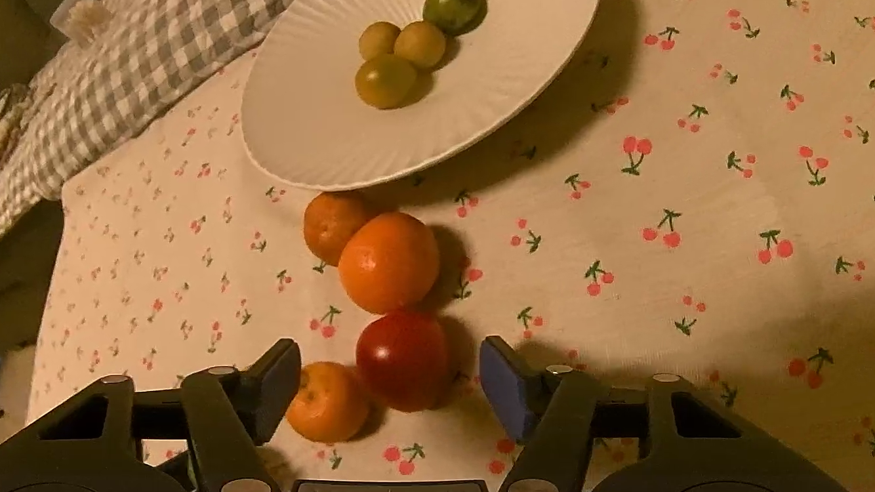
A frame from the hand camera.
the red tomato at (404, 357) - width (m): 0.036
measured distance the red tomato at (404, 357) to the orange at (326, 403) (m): 0.040
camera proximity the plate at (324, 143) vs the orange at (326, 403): orange
